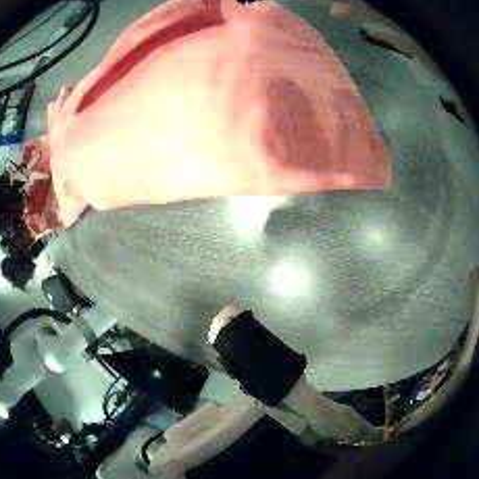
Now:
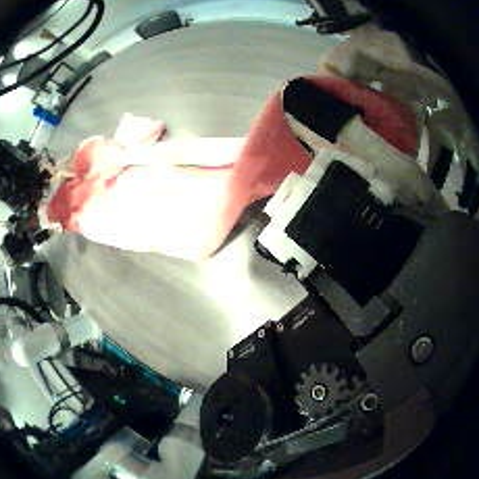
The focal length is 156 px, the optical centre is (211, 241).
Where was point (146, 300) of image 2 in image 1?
[126, 279]
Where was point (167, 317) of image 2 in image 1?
[150, 293]
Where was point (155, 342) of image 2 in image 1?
[152, 321]
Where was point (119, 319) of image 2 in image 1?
[117, 302]
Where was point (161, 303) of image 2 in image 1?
[138, 278]
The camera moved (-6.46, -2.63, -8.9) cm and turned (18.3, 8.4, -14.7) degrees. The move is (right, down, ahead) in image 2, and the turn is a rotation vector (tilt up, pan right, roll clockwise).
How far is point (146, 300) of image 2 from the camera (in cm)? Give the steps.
Same point in image 1: (126, 279)
Lens distortion: too large to triangulate
Depth by eye ≈ 27.1 cm
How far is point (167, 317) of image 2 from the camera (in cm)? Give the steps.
Same point in image 1: (150, 293)
Lens distortion: too large to triangulate
Depth by eye ≈ 25.7 cm
